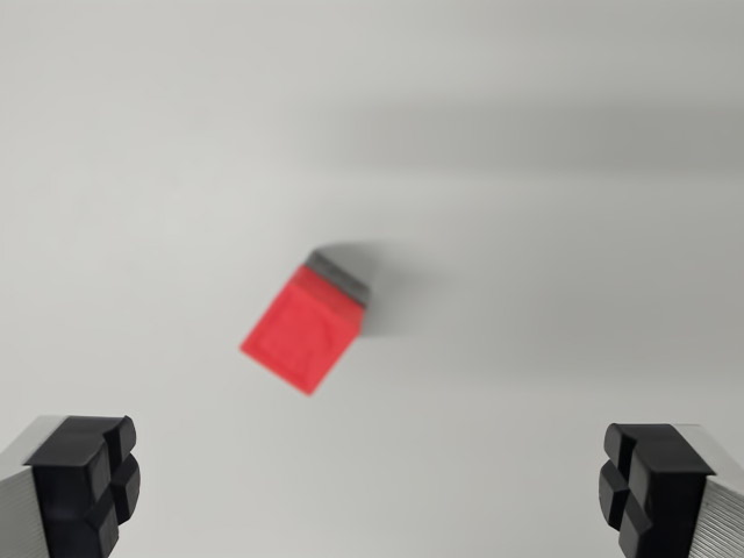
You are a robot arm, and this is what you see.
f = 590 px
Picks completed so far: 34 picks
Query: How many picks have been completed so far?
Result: 34 picks
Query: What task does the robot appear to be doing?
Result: It seems to be getting ready to pick something up with its open gripper.
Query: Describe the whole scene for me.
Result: A small block-shaped object, mostly red with a dark grey part at one end, sits on a plain pale surface. Two black gripper fingers are visible at the lower left and lower right corners, and soft shadows stretch across the right side.
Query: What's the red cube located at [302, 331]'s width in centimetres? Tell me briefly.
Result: Around 5.2cm across.
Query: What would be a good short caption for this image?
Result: Red and grey block below an open gripper
